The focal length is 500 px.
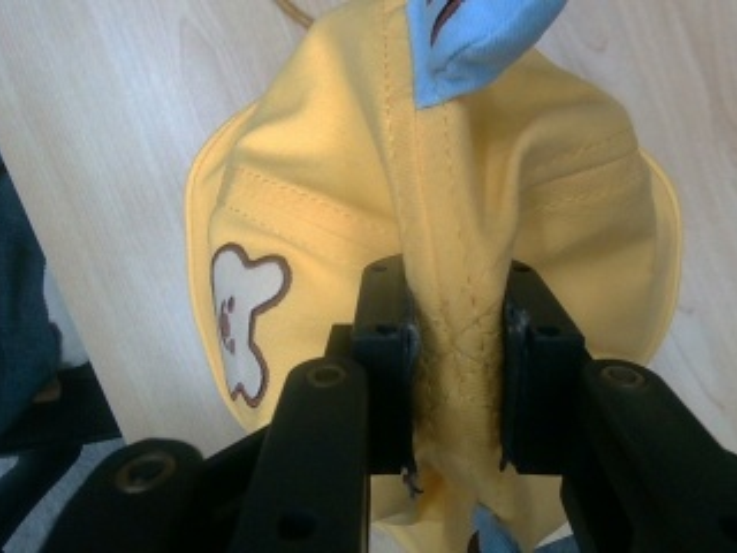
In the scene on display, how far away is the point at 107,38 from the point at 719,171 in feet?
1.210

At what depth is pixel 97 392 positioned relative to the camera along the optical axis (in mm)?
469

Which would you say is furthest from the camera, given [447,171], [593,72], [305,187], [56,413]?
[56,413]

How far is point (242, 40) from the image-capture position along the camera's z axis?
29.0 centimetres

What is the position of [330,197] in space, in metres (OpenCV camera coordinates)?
(-0.009, -0.019, 0.119)

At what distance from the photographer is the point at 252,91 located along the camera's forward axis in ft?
0.958

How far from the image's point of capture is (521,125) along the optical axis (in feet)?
0.367

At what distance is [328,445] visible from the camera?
0.193ft

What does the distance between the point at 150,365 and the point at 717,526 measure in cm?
31.0

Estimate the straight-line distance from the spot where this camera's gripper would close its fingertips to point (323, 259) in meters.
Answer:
0.029

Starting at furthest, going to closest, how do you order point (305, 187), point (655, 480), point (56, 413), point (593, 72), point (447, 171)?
point (56, 413), point (593, 72), point (305, 187), point (447, 171), point (655, 480)

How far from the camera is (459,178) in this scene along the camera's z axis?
8.7 cm

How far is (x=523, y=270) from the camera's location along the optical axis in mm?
106

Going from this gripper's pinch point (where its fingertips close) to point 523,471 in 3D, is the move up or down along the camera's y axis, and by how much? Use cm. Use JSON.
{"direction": "down", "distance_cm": 2.6}

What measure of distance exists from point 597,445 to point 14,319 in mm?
403

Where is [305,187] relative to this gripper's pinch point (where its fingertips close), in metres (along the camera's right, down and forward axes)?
(-0.030, -0.028, 0.011)

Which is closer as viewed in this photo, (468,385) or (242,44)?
(468,385)

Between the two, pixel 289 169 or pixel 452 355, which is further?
pixel 289 169

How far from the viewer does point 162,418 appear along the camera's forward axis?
0.310m

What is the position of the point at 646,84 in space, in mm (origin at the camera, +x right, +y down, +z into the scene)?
(165, -115, 287)

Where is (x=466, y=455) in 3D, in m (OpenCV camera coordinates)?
(0.018, 0.032, 0.089)

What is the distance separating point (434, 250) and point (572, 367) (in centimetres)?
3.0

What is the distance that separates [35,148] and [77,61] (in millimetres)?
56

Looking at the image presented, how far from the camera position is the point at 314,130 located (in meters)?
0.120

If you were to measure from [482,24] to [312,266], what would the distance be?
65 mm

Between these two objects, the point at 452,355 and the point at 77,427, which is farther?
the point at 77,427

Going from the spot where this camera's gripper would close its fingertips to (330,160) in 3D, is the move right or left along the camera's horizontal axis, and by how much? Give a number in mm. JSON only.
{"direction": "left", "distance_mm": 24}
